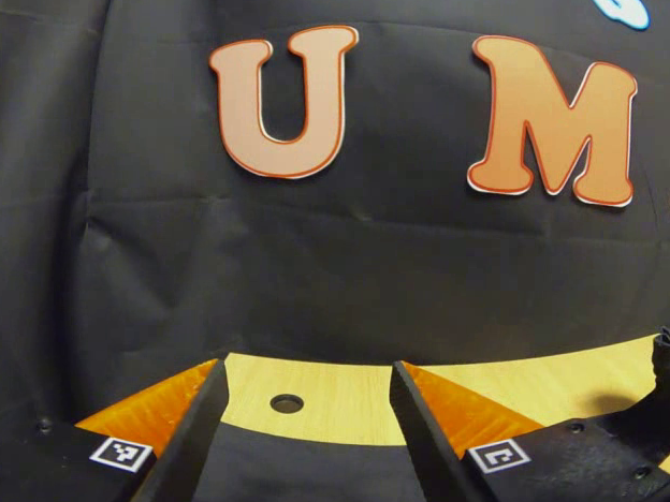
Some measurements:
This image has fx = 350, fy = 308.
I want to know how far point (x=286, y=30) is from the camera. 16.4 inches
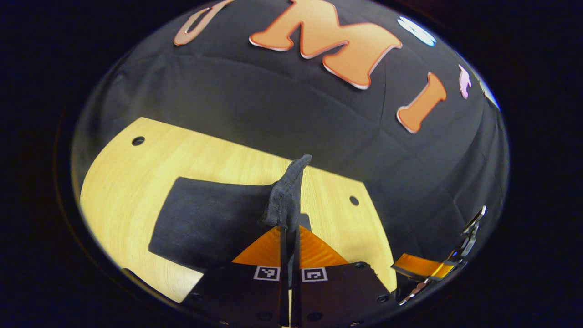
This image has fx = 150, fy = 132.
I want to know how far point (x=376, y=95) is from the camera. 11.8 inches
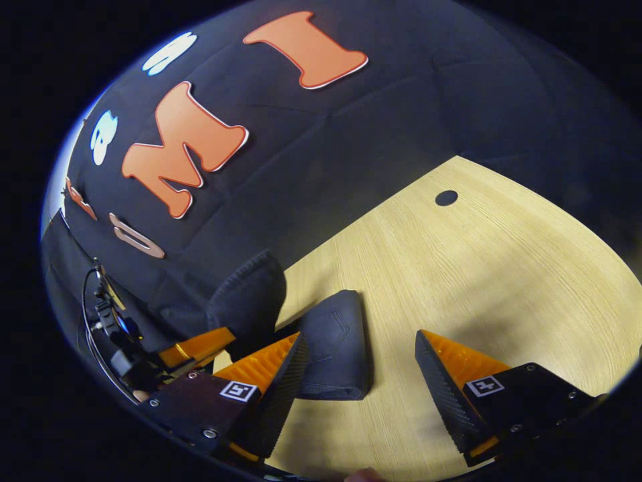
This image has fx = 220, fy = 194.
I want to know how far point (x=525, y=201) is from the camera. 9.5 inches
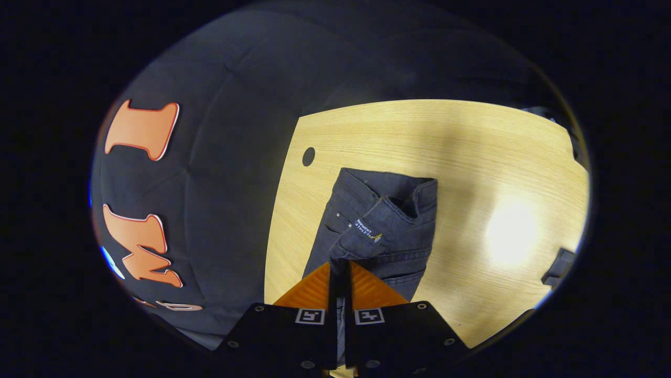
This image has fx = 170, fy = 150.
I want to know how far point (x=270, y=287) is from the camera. 21.7 inches
